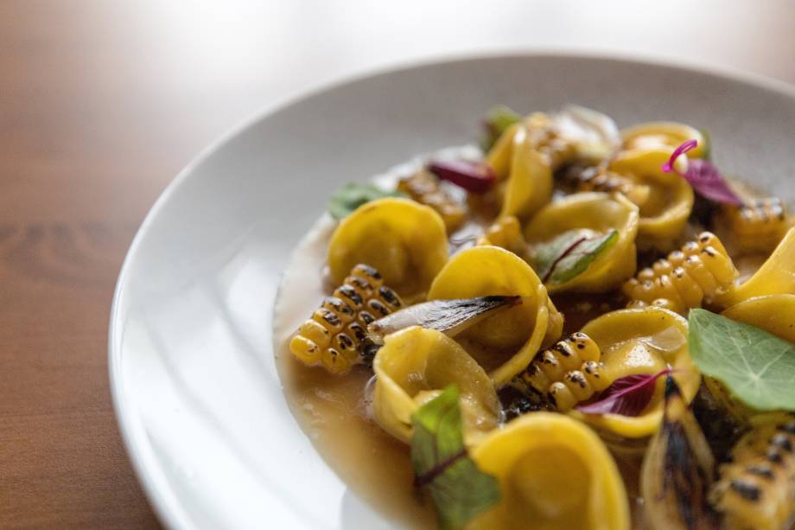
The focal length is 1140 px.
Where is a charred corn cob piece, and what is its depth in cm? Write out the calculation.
Location: (684, 277)
Edges: (629, 297), (731, 259)
Size in pixels = √((731 − 629)² + (297 − 259)²) = 109 px
Physical size ≈ 3.2 cm
Depth = focal length × physical size / size in pixels = 1140 × 3.2 / 109 = 33.5 cm
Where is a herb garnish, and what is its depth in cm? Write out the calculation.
Location: (569, 254)
Edges: (535, 269), (618, 233)
Size in pixels = √((618 − 535)² + (269 − 233)²) = 90 px
Physical size ≈ 2.8 cm
Depth = focal length × physical size / size in pixels = 1140 × 2.8 / 90 = 35.5 cm
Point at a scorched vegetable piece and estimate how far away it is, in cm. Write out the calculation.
Location: (440, 316)
Edges: (367, 328), (521, 301)
Size in pixels = √((521 − 367)² + (328 − 301)²) = 156 px
Physical size ≈ 4.5 cm
Depth = focal length × physical size / size in pixels = 1140 × 4.5 / 156 = 32.9 cm
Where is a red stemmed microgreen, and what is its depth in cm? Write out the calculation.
Location: (702, 176)
Edges: (673, 152), (740, 205)
Size in pixels = √((740 − 673)² + (205 − 152)²) = 85 px
Physical size ≈ 2.8 cm
Depth = focal length × physical size / size in pixels = 1140 × 2.8 / 85 = 37.6 cm
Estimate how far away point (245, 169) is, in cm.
38.7
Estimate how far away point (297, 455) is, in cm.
30.8
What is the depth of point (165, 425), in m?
0.299
